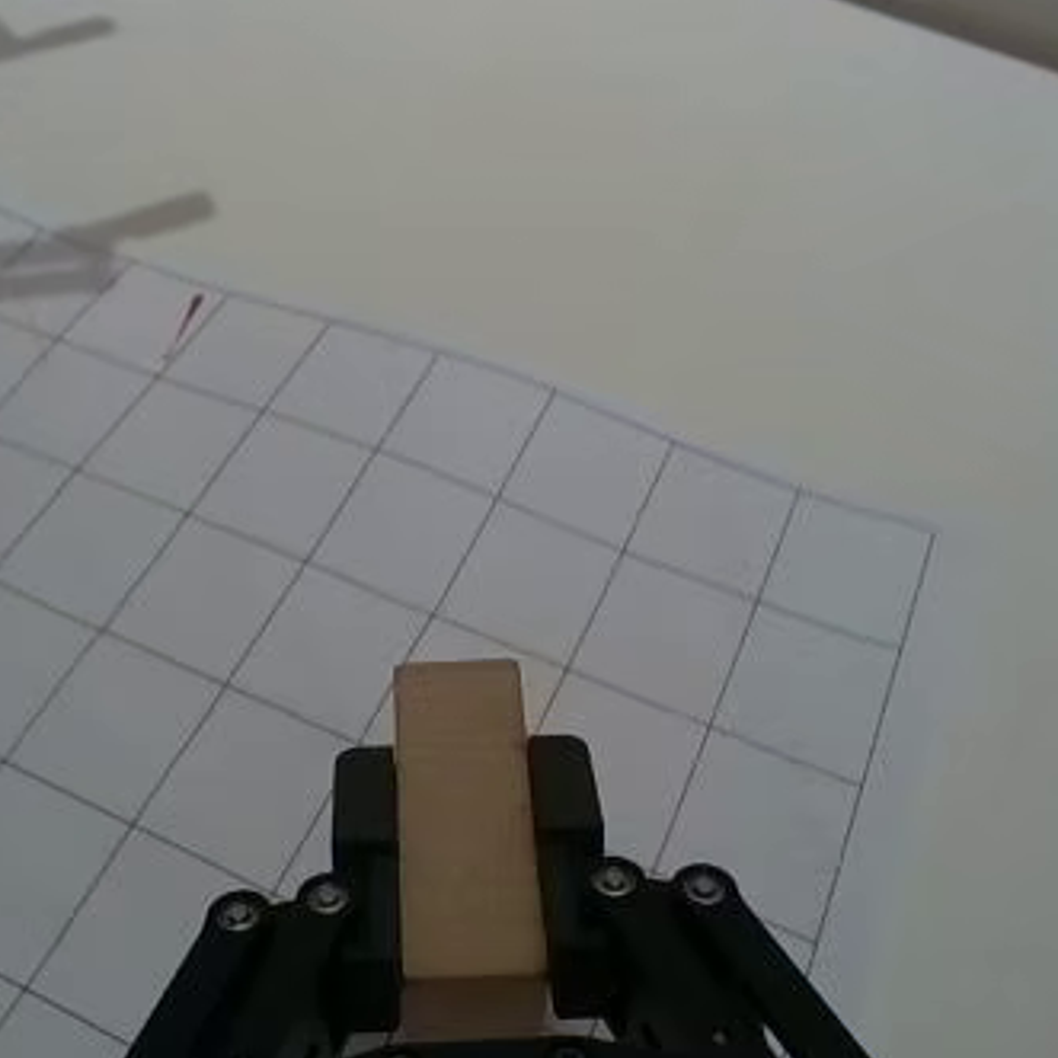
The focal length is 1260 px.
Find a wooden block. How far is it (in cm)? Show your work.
Location: (465, 810)
Edges: (402, 851), (533, 847)
Size in the image = √((533 − 402)² + (851 − 847)²) = 131 px
Real size ≈ 1.6 cm
Depth = focal length × real size ÷ size in the image = 1260 × 1.6 ÷ 131 = 15.4 cm
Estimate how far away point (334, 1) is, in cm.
33.5
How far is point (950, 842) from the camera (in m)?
0.210
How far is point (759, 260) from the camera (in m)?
0.281
